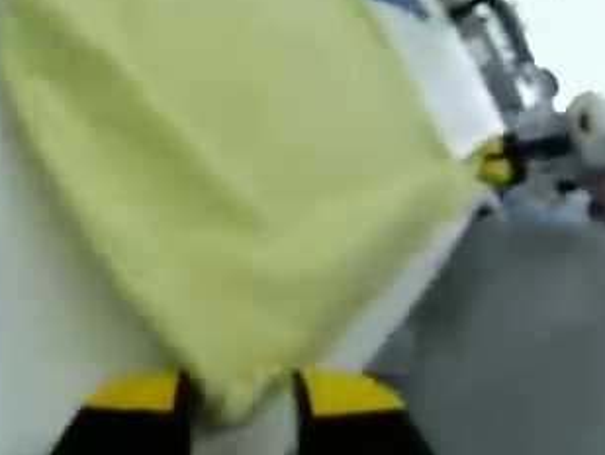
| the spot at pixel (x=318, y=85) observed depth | 24.3 cm |
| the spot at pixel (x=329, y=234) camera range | 20.3 cm |
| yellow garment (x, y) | (x=202, y=108) |
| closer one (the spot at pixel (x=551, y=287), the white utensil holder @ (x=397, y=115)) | Not in view |
